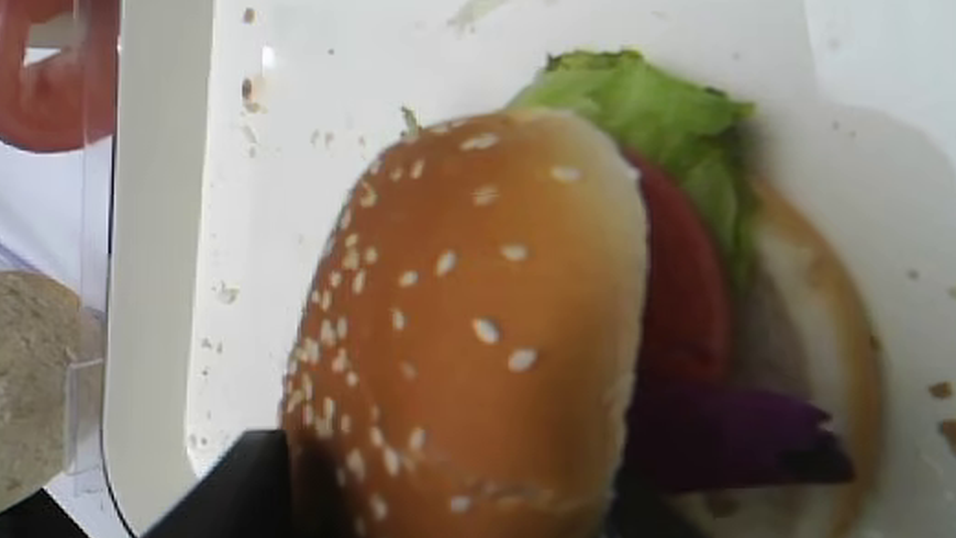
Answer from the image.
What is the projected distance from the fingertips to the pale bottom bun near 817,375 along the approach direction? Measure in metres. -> 0.021 m more.
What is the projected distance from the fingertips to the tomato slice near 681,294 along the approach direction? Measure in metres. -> 0.022 m more.
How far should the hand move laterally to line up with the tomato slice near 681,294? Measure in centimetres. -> My estimate is 3.8 cm right.
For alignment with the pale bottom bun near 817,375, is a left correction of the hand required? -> no
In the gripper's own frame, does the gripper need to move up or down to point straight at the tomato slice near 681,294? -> Move up.
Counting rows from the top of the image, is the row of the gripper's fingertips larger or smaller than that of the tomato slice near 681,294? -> The row number is larger for the gripper's fingertips.
